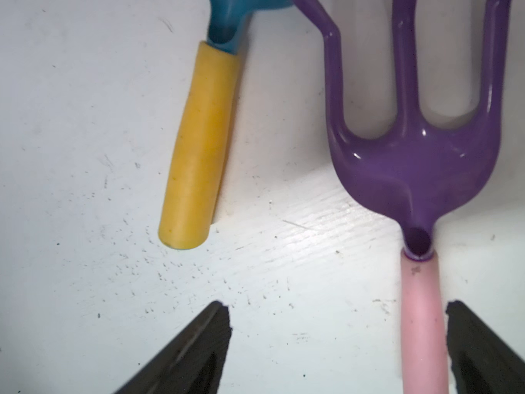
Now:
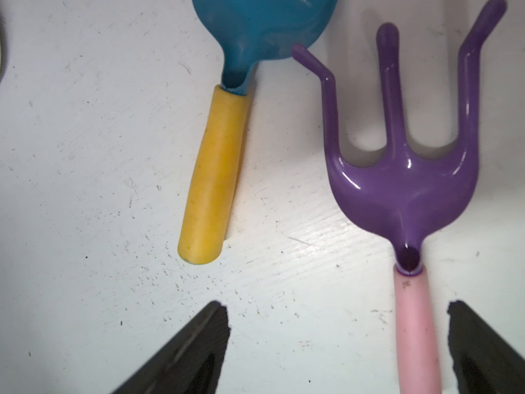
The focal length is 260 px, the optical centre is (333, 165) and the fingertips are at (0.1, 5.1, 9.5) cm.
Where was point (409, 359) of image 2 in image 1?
[416, 351]
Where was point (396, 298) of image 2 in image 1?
[403, 286]
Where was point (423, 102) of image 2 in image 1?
[439, 64]
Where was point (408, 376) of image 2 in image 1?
[414, 370]
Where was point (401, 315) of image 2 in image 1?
[408, 304]
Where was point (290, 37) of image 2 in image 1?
out of view
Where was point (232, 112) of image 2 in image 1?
[220, 72]
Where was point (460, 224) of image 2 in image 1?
[475, 204]
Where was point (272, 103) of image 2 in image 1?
[267, 66]
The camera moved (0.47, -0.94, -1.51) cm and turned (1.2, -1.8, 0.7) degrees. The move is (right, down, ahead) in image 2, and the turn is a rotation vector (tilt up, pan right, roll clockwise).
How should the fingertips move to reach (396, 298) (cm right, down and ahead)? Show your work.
Match in image 1: (403, 286)
Lens distortion: small
Corrected for the turn = (403, 286) rotated by (-1.2, 1.8, -0.7) degrees = (414, 293)
Disparity in x = 414 - 396 = 18 px
Pixels from centre = 414 - 333 = 81 px
Depth = (focal length * move right - pixels from centre * move ahead) / disparity = (260 * 0.47 - 81 * (-1.51)) / 18 = (122.2 - (-122.31)) / 18 = 244.51 / 18 = 13.6 cm
Right of the camera ~ 3.3 cm
Down from the camera ~ 6.5 cm
Offset = (right, down, depth) - fingertips = (3.3, 6.5, 13.6) - (0.1, 5.1, 9.5) = (3.2, 1.4, 4.1) cm
If I closed now, would that point be between the fingertips? no
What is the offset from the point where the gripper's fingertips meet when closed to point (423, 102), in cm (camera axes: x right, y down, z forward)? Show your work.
Match in image 1: (439, 64)
Lens distortion: small
Corrected for the turn = (439, 64) rotated by (-1.2, 1.8, -0.7) degrees = (447, 68)
Disparity in y = 68 - 102 = -34 px
Pixels from centre = 68 - 165 = -97 px
Depth = (focal length * move down - pixels from centre * move ahead) / disparity = (260 * (-0.94) - (-97) * (-1.51)) / (-34) = (-244.4 - 146.47) / (-34) = -390.87 / (-34) = 11.5 cm
Right of the camera ~ 4.0 cm
Down from the camera ~ -2.6 cm
Offset = (right, down, depth) - fingertips = (4.0, -2.6, 11.5) - (0.1, 5.1, 9.5) = (3.9, -7.7, 2.0) cm
If I closed now, would that point be between the fingertips? no
